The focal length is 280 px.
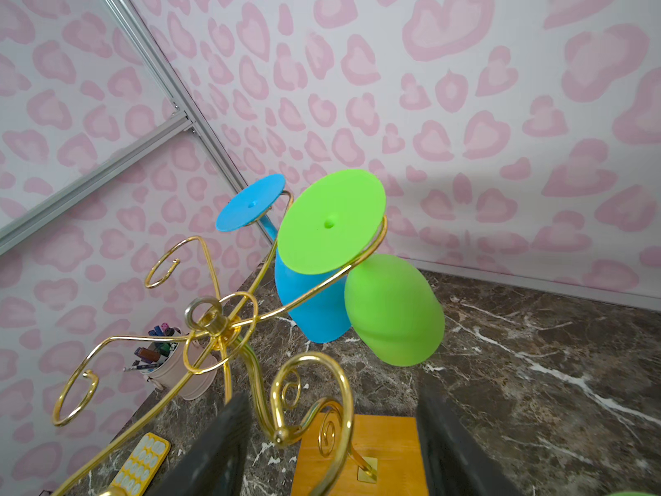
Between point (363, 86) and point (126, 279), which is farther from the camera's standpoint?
point (126, 279)

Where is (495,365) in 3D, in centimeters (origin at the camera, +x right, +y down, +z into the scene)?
(23.6, 15.6, 39.3)

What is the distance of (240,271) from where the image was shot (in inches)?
33.99

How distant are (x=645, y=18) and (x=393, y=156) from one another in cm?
28.9

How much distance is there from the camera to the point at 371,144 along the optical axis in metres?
0.483

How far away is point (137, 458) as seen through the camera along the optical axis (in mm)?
518

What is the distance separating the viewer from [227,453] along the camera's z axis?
0.244 ft

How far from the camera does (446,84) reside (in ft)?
1.183

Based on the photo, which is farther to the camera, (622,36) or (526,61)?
(526,61)

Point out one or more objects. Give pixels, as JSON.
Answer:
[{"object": "green glass", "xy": [392, 308]}]

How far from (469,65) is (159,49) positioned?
0.647 metres

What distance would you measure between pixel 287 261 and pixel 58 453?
803mm

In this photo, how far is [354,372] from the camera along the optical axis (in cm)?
47.3

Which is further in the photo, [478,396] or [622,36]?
[478,396]

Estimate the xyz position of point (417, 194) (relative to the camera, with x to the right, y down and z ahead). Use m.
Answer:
(0.156, -0.090, 0.498)

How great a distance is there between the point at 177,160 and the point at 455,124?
0.635 metres

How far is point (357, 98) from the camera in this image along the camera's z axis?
44.3 centimetres

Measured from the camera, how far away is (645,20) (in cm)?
24.2
